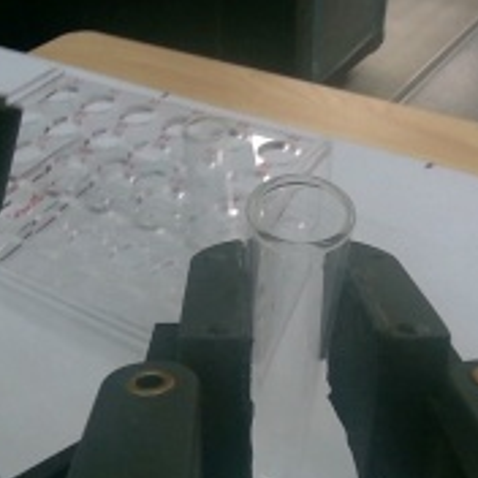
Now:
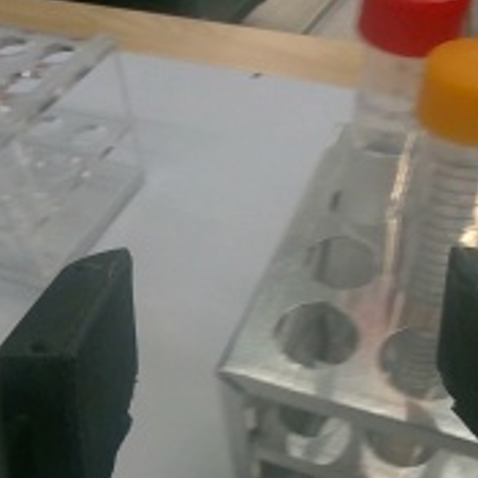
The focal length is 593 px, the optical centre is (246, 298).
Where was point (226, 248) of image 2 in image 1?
hidden
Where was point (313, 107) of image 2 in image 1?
out of view
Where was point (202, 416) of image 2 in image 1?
out of view
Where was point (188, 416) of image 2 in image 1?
out of view
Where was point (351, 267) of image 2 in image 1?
out of view
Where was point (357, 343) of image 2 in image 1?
out of view
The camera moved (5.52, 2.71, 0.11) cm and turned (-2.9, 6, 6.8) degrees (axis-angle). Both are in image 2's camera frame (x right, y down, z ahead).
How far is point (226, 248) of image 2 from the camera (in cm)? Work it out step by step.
Match in image 1: hidden, so can't triangulate
Estimated depth ≈ 25.9 cm
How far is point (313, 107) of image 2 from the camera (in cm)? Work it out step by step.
Match in image 1: out of view, so can't triangulate
Estimated depth ≈ 33.2 cm
